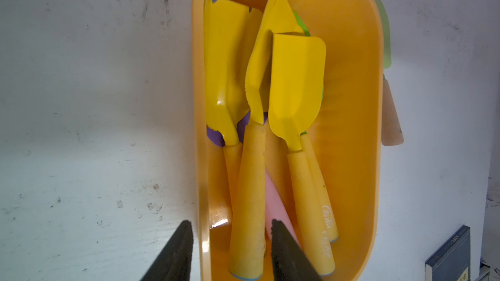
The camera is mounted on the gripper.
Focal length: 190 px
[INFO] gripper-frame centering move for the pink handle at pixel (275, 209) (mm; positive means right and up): [35, -50]
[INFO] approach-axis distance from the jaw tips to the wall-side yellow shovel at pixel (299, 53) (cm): 9.8
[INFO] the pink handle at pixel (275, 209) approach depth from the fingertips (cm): 5.5
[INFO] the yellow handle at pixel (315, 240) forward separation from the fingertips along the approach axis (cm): 4.3
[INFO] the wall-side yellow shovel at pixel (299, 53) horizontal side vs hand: right
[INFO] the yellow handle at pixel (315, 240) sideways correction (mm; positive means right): 72
